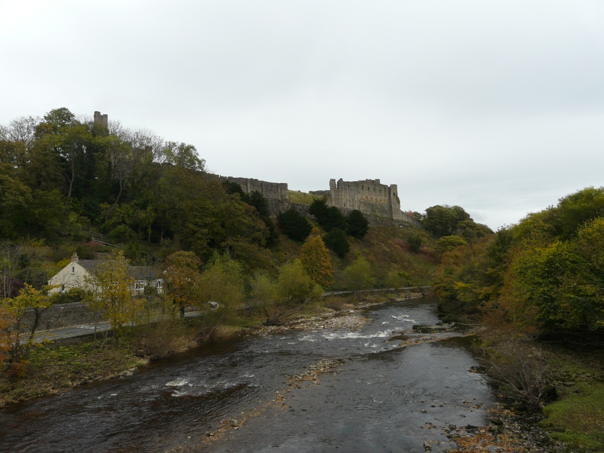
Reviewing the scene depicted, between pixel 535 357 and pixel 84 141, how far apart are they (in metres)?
50.9

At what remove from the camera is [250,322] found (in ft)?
109

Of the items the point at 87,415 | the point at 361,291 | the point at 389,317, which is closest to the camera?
the point at 87,415

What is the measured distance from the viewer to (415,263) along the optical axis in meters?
69.8

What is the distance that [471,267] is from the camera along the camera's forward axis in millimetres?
37125

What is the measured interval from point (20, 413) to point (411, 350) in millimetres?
19904

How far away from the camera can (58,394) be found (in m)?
16.4

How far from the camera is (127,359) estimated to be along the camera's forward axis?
21.2 metres

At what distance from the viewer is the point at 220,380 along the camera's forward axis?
59.7ft

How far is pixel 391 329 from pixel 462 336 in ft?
18.2

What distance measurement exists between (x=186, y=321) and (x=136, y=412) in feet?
44.7

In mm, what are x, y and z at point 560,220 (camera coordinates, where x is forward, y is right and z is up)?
(25234, 17435, 387)

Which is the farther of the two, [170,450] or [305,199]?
[305,199]

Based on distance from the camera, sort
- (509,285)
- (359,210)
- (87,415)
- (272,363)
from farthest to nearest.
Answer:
(359,210) > (509,285) > (272,363) > (87,415)

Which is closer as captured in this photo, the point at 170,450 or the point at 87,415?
the point at 170,450

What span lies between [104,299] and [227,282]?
32.0 ft

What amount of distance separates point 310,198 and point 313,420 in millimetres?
64000

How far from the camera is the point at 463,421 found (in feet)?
43.7

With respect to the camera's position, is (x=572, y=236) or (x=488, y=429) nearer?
(x=488, y=429)

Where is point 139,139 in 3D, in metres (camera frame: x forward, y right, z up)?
(52.25, -22.67, 12.12)

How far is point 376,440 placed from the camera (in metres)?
12.2

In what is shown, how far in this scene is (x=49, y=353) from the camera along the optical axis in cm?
1977

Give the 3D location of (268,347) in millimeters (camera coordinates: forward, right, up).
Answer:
(24625, -2209, -7980)
